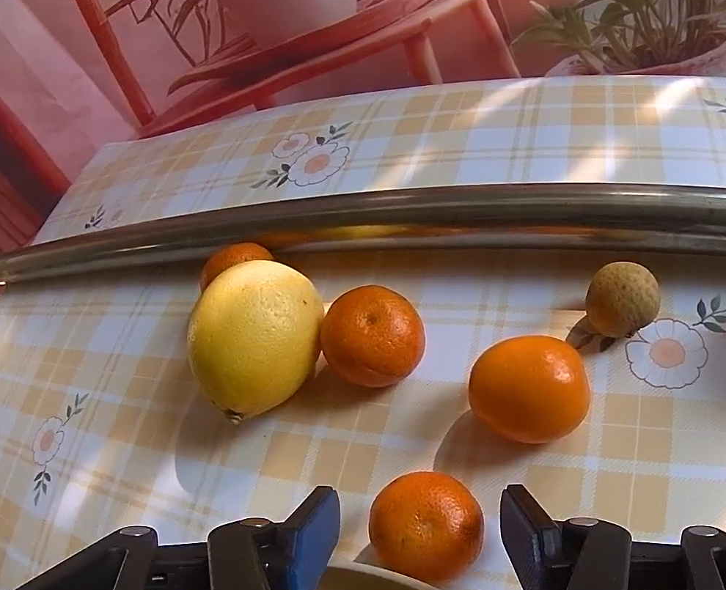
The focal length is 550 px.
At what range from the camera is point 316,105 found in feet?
1.280

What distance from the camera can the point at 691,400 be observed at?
162 mm

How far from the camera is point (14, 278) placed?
1.308 ft

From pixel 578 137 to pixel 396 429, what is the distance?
17.9cm

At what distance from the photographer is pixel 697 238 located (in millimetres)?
181

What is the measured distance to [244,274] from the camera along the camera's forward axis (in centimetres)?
20.6

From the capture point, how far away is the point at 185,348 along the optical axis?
0.898 feet

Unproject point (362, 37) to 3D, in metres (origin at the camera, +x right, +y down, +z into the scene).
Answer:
(-0.006, -0.281, 0.548)

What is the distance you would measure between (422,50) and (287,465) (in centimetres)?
51.2

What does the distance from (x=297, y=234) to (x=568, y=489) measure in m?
0.167

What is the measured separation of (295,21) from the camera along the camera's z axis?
52.1 cm

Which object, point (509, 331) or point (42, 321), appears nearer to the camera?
point (509, 331)

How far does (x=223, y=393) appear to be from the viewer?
0.200 meters

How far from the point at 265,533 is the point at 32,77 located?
0.572m

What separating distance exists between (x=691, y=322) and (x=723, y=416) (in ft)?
0.131

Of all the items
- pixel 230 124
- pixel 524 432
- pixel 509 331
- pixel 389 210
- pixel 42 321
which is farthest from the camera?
pixel 230 124

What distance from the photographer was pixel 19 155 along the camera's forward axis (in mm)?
513

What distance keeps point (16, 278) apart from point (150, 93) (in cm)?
25.3

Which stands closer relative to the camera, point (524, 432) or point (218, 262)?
point (524, 432)

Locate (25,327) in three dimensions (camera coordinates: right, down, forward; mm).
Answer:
(-261, 16, 364)

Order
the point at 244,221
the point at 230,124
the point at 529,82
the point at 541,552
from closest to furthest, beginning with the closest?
the point at 541,552
the point at 244,221
the point at 529,82
the point at 230,124

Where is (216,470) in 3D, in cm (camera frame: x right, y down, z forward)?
(-6.4, 7.3, 22.0)

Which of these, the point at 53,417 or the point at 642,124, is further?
the point at 53,417
